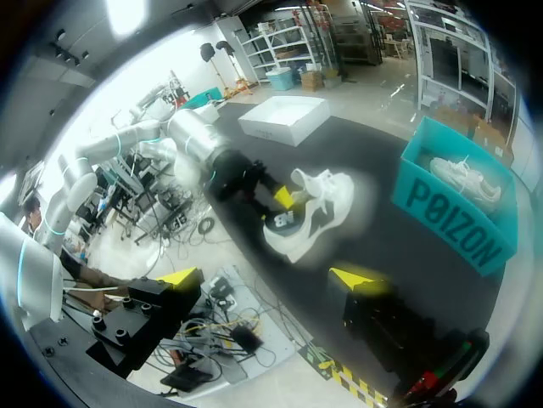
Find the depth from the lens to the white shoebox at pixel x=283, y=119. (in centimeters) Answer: Approximately 85.5cm
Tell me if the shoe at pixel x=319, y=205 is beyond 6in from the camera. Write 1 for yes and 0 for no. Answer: 1
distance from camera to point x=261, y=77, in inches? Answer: Approximately 163.1in
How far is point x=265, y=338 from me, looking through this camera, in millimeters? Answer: Approximately 846mm
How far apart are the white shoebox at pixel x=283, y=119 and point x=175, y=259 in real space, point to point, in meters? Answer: Approximately 1.606m
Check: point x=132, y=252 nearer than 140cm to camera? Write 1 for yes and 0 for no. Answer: 0
